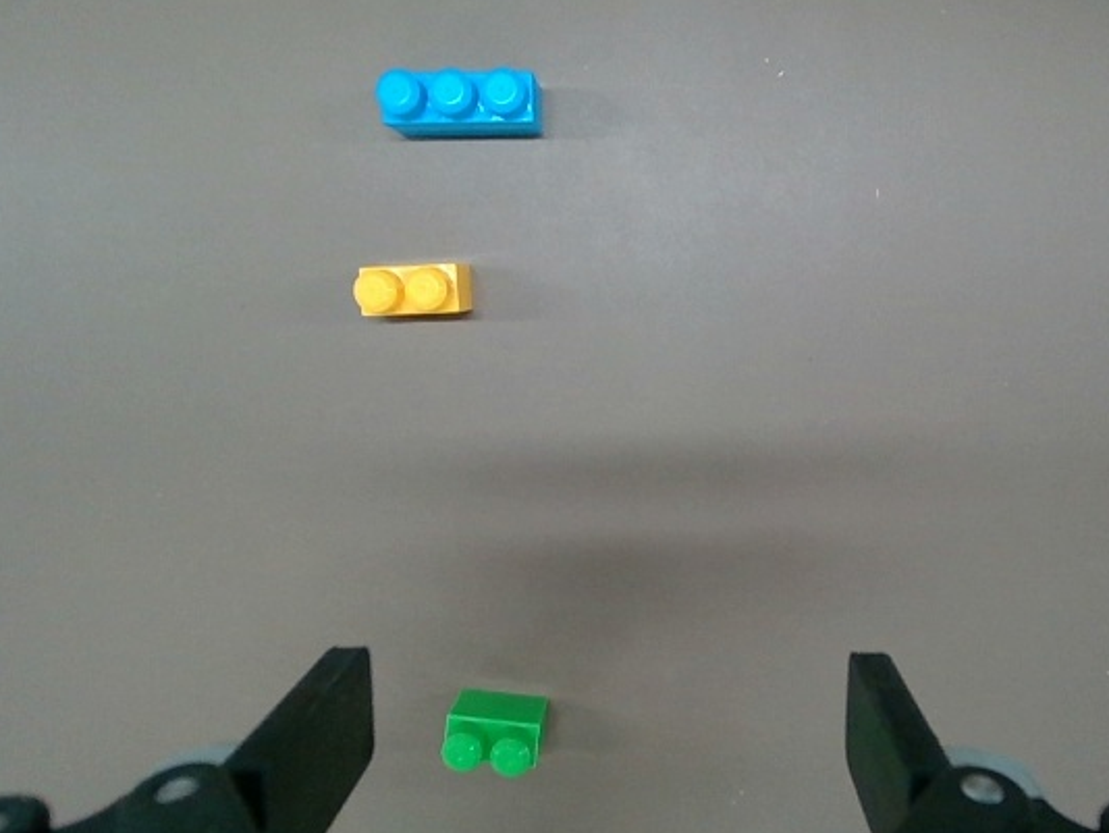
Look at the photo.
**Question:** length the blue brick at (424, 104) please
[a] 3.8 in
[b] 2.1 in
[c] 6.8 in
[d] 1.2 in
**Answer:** a

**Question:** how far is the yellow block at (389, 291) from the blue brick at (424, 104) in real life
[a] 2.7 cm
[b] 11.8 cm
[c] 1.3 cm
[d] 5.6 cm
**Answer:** b

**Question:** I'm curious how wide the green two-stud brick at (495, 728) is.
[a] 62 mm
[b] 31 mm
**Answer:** a

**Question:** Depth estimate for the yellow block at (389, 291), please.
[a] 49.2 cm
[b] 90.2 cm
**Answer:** a

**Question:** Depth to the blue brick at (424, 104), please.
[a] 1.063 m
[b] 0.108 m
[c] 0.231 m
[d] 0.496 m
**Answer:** d

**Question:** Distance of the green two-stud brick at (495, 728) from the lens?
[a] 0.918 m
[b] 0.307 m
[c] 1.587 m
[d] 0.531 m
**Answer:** d

